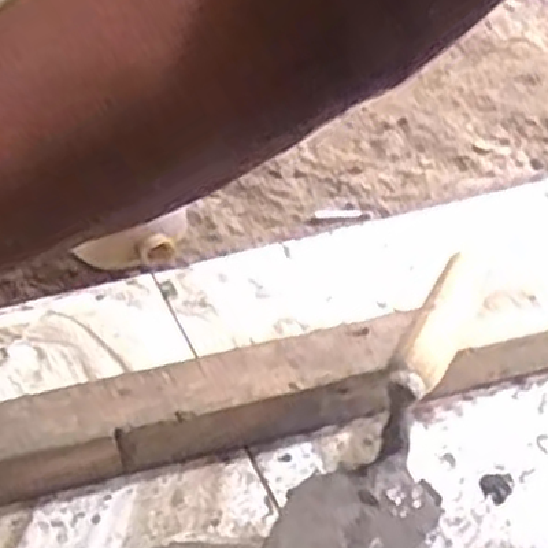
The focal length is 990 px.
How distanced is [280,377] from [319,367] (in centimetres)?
2.7

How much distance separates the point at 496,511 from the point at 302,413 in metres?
0.13

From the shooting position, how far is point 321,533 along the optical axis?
542mm

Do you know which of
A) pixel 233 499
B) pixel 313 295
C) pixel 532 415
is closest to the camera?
pixel 233 499

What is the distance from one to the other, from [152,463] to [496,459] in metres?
0.21

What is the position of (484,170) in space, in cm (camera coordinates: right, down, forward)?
(22.0, -10.8, 106.0)

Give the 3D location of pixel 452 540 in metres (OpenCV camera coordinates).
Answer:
(0.099, 0.148, 0.545)

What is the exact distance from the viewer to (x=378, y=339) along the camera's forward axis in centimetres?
64.4

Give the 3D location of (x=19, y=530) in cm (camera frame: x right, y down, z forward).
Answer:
(-14.8, 14.9, 55.9)

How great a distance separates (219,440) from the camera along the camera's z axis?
606 mm

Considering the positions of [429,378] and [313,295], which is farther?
[313,295]

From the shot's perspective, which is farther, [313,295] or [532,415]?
[313,295]

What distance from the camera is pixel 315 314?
746 mm

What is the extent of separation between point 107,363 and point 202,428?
118 mm

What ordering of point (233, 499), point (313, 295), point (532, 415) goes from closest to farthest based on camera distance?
point (233, 499) → point (532, 415) → point (313, 295)

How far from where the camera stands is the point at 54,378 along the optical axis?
2.207 feet

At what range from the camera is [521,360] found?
65.6 cm

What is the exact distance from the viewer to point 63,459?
57.3 centimetres

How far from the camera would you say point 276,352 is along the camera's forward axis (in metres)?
0.64

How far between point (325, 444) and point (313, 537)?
0.285 ft

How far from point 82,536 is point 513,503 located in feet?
0.81

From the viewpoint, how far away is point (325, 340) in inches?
25.52
